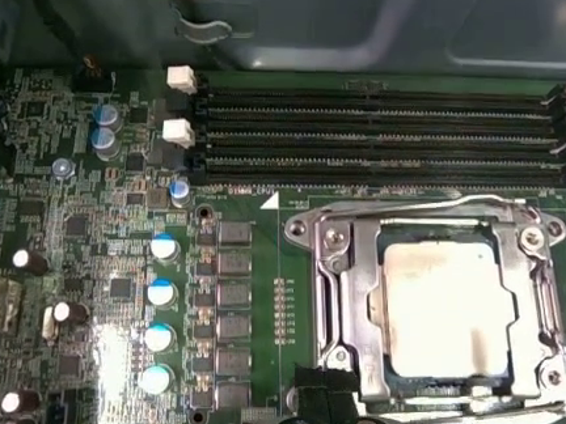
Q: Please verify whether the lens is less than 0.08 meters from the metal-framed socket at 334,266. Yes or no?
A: No
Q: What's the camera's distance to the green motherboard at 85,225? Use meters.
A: 0.180 meters
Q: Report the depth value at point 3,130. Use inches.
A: 7.4 inches
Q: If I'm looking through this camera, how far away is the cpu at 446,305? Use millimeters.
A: 172 millimeters
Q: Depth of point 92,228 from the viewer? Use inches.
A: 7.1 inches
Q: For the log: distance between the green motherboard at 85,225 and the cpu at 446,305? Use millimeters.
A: 125 millimeters
